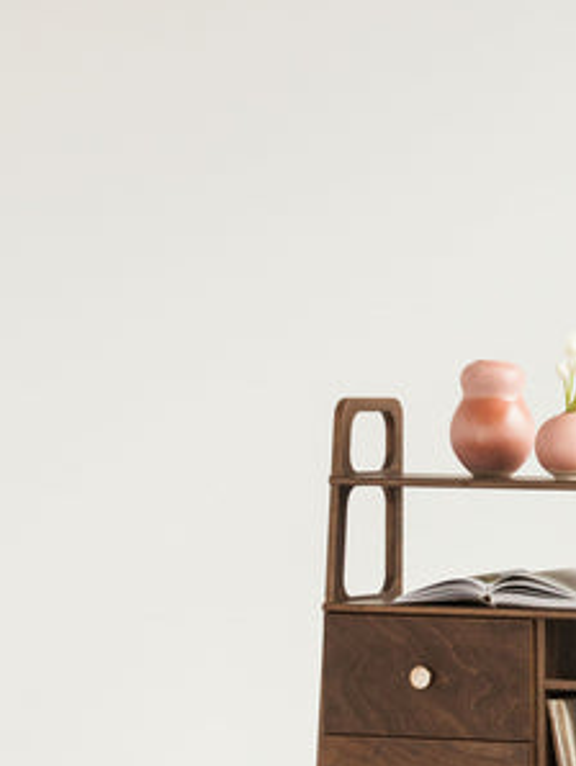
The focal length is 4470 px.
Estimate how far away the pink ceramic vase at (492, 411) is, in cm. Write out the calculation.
Endpoints: (492, 360), (492, 478)
Actual size ≈ 21.7 cm
Size in pixels = 478 − 360 = 118 px
Distance from the camera = focal length × actual size / size in pixels = 4470 × 21.7 / 118 = 822.0 cm
